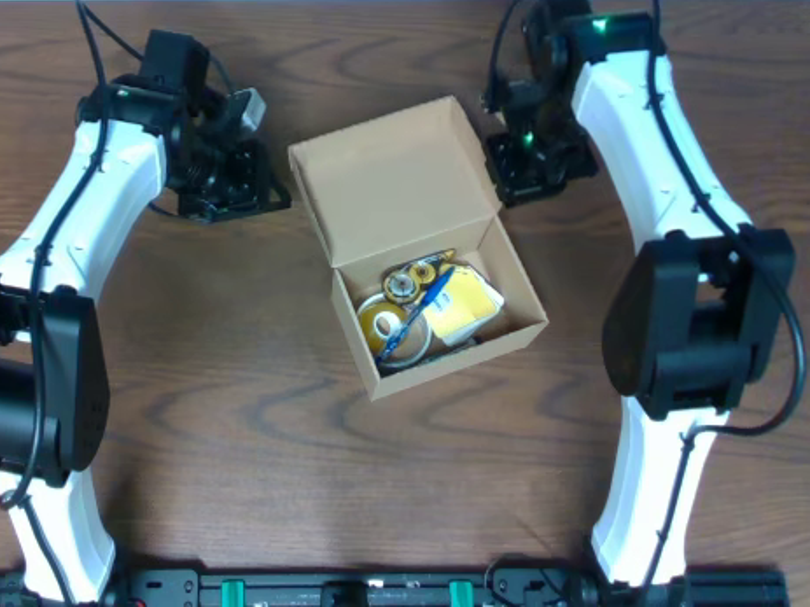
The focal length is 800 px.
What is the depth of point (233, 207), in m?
0.77
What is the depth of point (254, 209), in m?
0.78
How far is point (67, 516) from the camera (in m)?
0.58
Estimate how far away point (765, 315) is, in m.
0.52
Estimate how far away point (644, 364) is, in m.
0.53
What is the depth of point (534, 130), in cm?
74.4
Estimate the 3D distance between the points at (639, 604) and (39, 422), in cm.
51.3
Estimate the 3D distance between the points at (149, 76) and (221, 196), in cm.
13.5
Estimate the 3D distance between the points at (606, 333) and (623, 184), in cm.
11.0
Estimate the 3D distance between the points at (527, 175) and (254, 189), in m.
0.27
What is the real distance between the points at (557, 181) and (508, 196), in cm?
5.0
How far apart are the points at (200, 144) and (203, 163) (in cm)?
1.8
